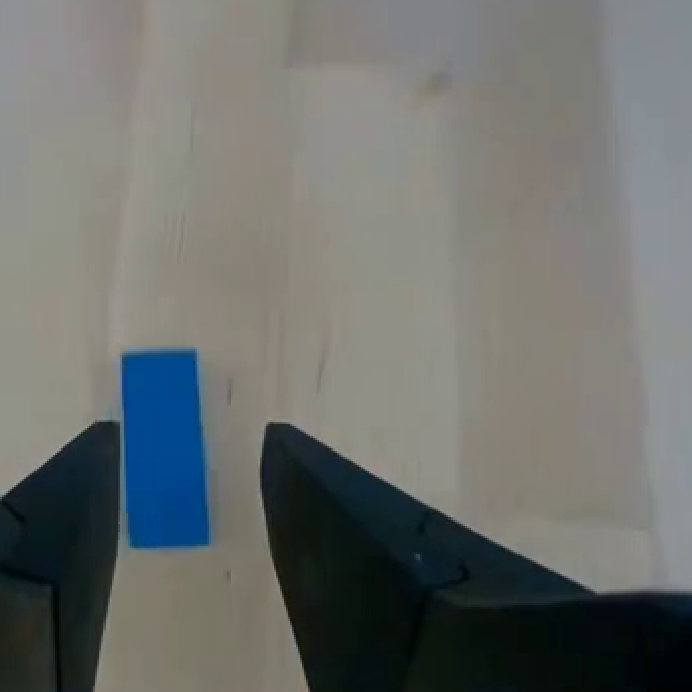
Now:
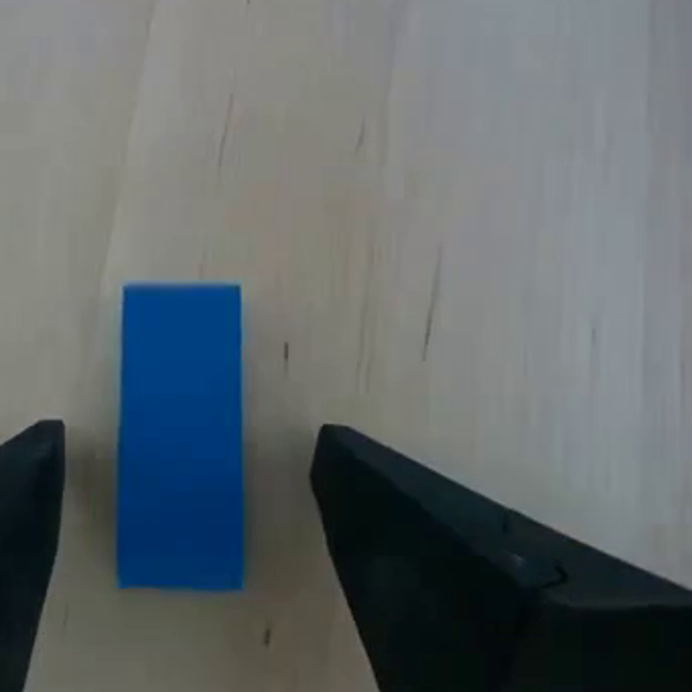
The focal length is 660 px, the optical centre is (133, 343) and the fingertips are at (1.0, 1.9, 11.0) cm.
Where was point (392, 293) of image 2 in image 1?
[296, 352]
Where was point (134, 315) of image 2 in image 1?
[130, 373]
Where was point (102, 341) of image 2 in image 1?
[108, 394]
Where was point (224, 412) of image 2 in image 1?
[191, 438]
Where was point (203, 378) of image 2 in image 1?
[177, 415]
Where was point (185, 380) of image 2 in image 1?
[165, 416]
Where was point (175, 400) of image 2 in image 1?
[160, 430]
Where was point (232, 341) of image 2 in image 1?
[193, 390]
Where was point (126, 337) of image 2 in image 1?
[125, 389]
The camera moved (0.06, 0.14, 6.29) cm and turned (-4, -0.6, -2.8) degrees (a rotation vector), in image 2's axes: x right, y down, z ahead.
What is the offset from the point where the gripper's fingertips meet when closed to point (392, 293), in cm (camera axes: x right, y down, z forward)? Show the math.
In image 1: (296, 352)
Lens distortion: small
With the camera's turn undone = (296, 352) rotated by (4, 0.6, 2.8) degrees = (304, 314)
Disparity in x = 304 - 392 = -88 px
Pixels from centre = 304 - 133 = 171 px
Depth = (focal length * move right - pixels from centre * move ahead) / disparity = (660 * 0.06 - 171 * 6.29) / (-88) = (39.6 - 1075.59) / (-88) = -1035.99 / (-88) = 11.8 cm
Right of the camera = (x - centre x) * depth / focal length = (392 - 133) * 11.8 / 660 = 4.6 cm
Down from the camera = (y - centre y) * depth / focal length = (293 - 343) * 11.8 / 660 = -0.9 cm
Offset = (right, down, depth) - fingertips = (4.6, -0.9, 11.8) - (1.0, 1.9, 11.0) = (3.6, -2.8, 0.8) cm
Between the fingers? no
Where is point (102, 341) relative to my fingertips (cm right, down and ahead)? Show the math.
In image 1: (108, 394)
Lens distortion: small, but the shift is too small to rely on once the turn is undone
Estimated depth ≈ 11.7 cm
Right of the camera = (x - centre x) * depth / focal length = (102 - 133) * 11.7 / 660 = -0.5 cm
Down from the camera = (y - centre y) * depth / focal length = (341 - 343) * 11.7 / 660 = 0.0 cm
Offset = (right, down, depth) - fingertips = (-0.5, 0.0, 11.7) - (1.0, 1.9, 11.0) = (-1.5, -1.9, 0.7) cm
Between the fingers? maybe
